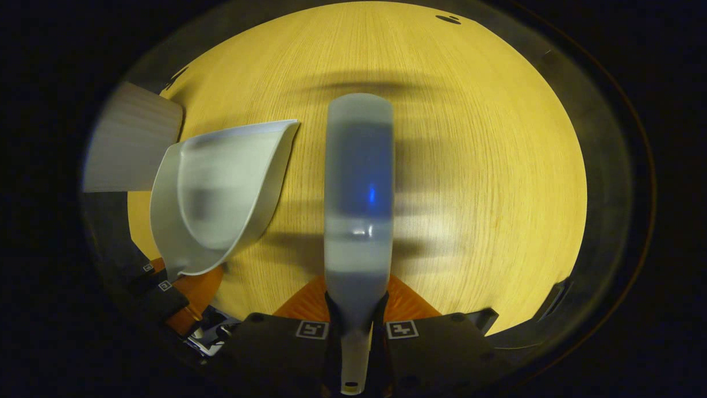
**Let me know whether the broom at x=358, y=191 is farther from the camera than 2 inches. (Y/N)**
Y

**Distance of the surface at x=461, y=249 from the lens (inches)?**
about 5.0 inches

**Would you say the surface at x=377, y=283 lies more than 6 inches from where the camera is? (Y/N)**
N

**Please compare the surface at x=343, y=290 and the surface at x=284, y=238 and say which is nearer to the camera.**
the surface at x=343, y=290

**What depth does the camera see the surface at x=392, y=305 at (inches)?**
about 3.4 inches

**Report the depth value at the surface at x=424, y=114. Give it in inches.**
about 5.1 inches

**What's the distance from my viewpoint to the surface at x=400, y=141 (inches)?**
about 5.3 inches

